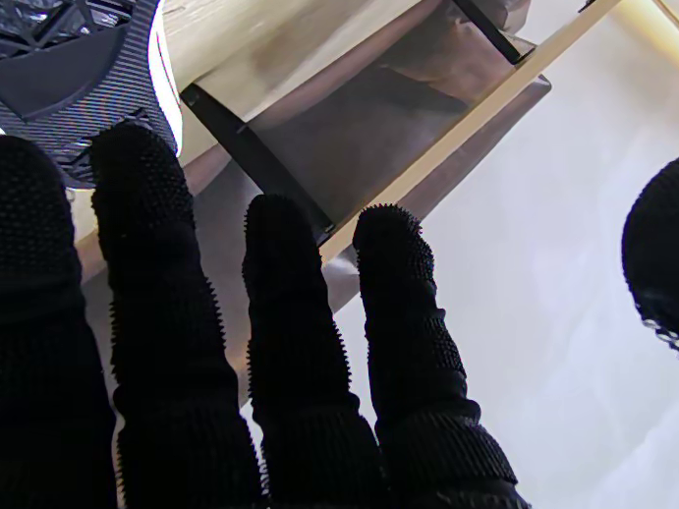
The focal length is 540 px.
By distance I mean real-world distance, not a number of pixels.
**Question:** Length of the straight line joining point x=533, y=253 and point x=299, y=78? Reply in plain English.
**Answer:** 0.338 metres or so.

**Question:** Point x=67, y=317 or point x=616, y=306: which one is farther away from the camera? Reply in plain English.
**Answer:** It's point x=616, y=306.

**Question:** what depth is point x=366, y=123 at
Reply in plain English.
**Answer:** It's roughly 0.626 metres from the lens.

